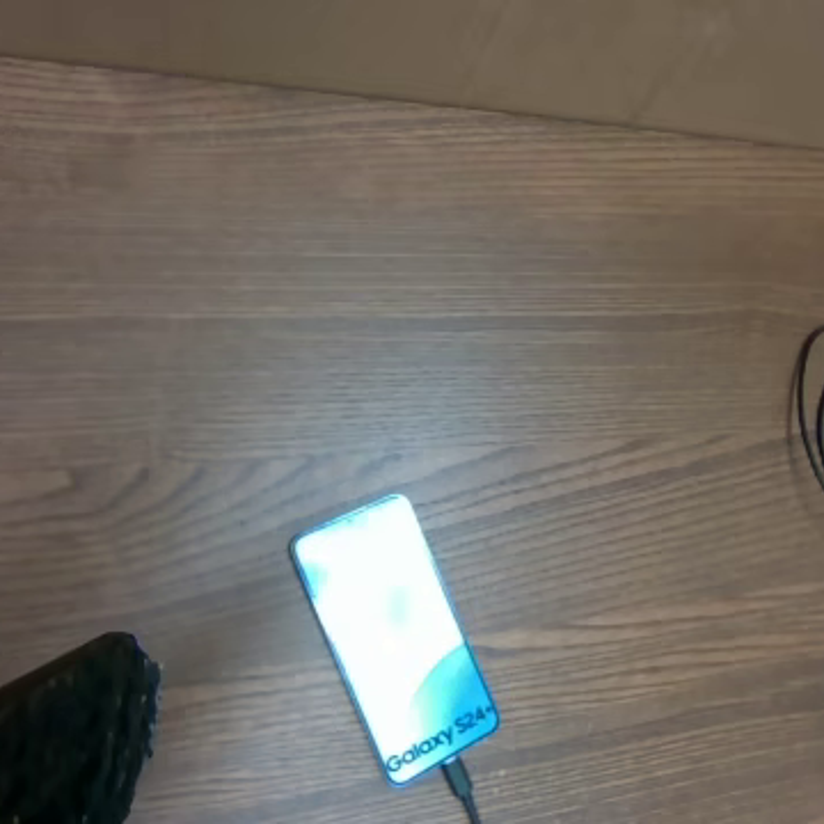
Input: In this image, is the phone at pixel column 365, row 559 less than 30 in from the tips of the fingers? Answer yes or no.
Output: yes
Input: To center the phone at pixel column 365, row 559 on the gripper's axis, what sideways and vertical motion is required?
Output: left: 3.6 in / down: 8.1 in
